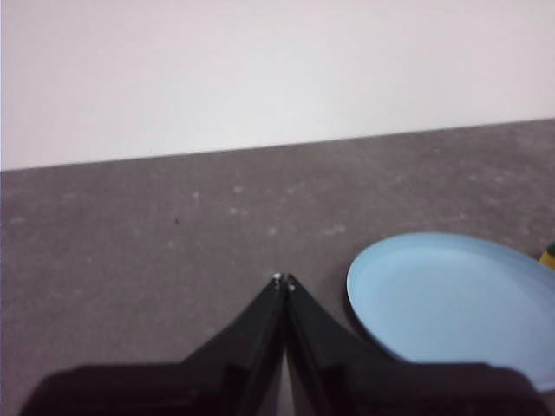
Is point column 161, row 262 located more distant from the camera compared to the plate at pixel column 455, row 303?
yep
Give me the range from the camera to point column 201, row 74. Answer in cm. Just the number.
71.9
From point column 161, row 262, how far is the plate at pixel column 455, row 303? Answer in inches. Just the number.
12.1
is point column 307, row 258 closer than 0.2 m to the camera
nope
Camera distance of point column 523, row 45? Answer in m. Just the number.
0.855
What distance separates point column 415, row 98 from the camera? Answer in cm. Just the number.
84.4
